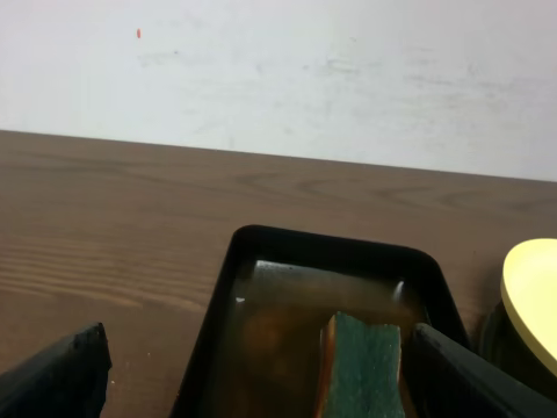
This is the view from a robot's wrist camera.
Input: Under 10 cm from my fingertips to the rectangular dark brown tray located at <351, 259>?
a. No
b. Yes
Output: a. No
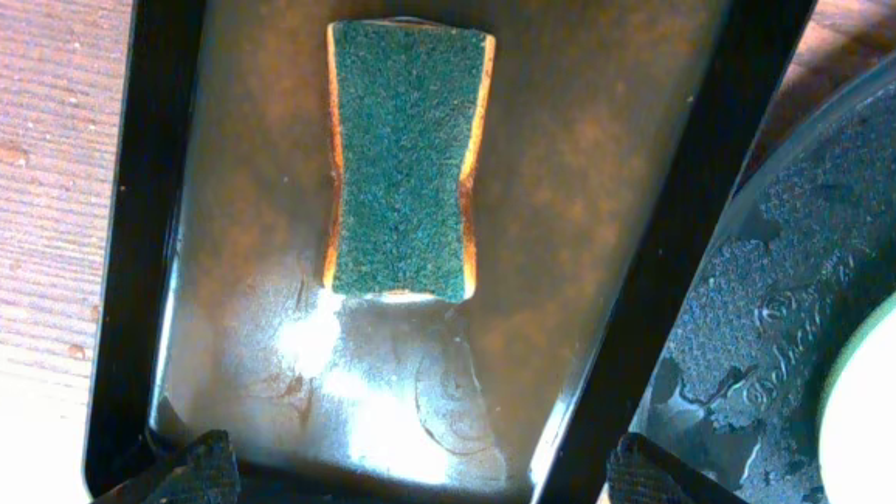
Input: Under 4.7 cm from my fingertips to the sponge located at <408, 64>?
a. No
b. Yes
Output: a. No
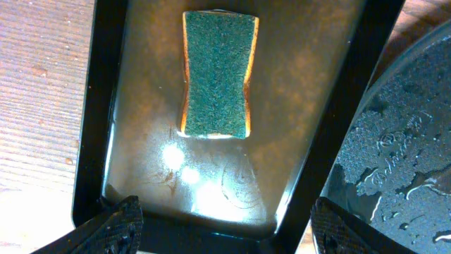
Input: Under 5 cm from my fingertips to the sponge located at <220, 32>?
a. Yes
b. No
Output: b. No
